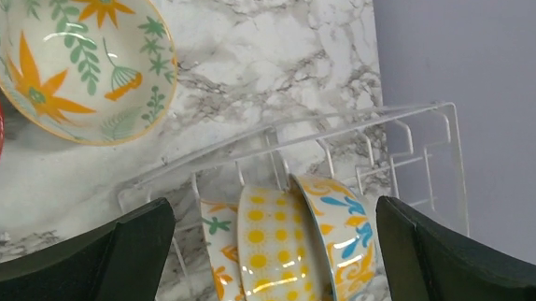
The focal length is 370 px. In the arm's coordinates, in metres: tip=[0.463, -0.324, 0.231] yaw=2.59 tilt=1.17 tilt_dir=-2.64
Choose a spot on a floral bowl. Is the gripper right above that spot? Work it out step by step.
Floral bowl: pixel (81, 49)
Spot straight below the gripper: (77, 193)
Error right in the image ~ -0.006 m
Error up in the image ~ 0.110 m
Image right, in the arm's axes = (cos(yaw), sin(yaw)) = (cos(2.59), sin(2.59)) = (-0.852, 0.524)
Image up, in the arm's axes = (-sin(yaw), cos(yaw)) = (-0.524, -0.852)
Move = error right * image right + error up * image up = -0.006 * (-0.852, 0.524) + 0.110 * (-0.524, -0.852) = (-0.053, -0.097) m
Target = tip + move = (0.463, -0.324) + (-0.053, -0.097) = (0.410, -0.421) m
Length of the move = sqrt((-0.053)**2 + (-0.097)**2) = 0.111 m
Lined up (within 0.02 m)? 0.111 >= 0.02, so no
